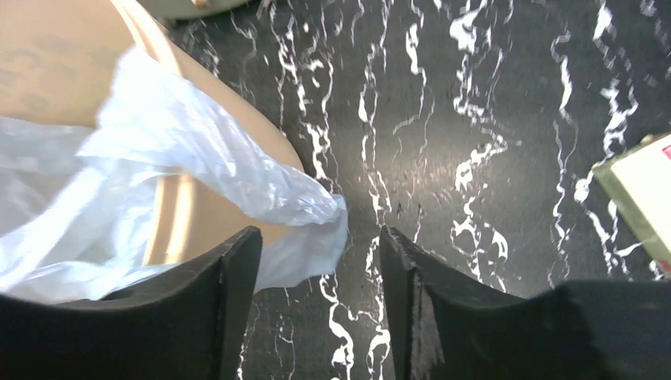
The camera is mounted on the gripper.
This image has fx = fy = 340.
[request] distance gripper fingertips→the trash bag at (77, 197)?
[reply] 10.0 cm
